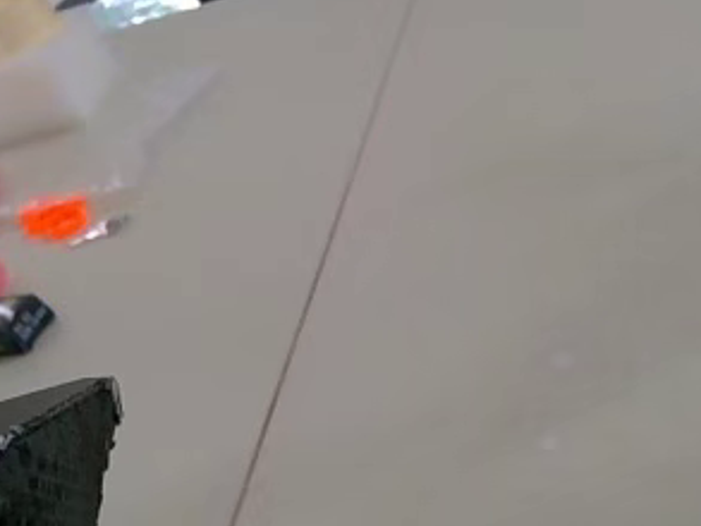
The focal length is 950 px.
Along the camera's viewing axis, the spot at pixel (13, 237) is 19.1 inches out.
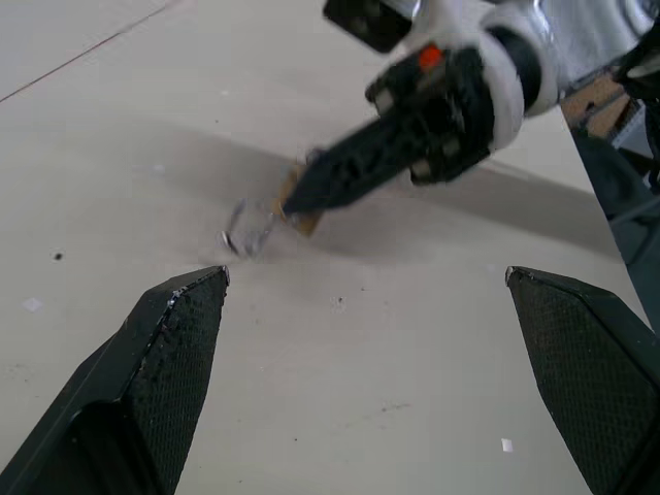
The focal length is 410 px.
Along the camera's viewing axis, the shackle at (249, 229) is 7.5 inches out.
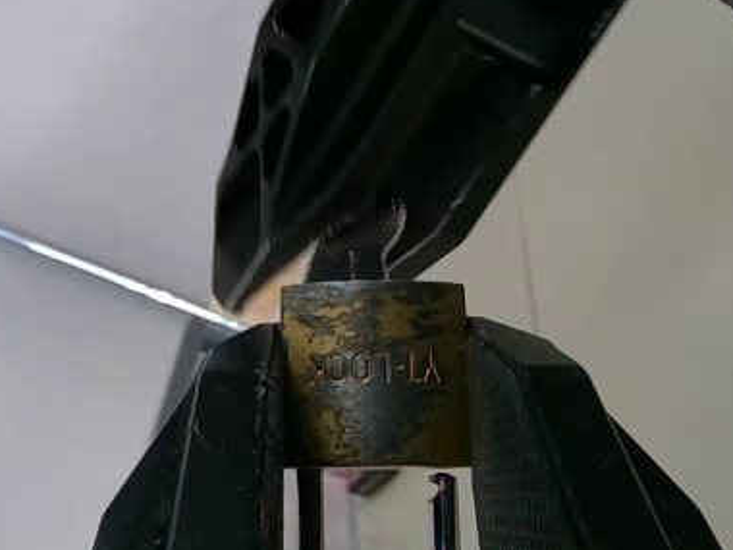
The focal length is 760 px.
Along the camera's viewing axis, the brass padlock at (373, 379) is 3.7 inches out.
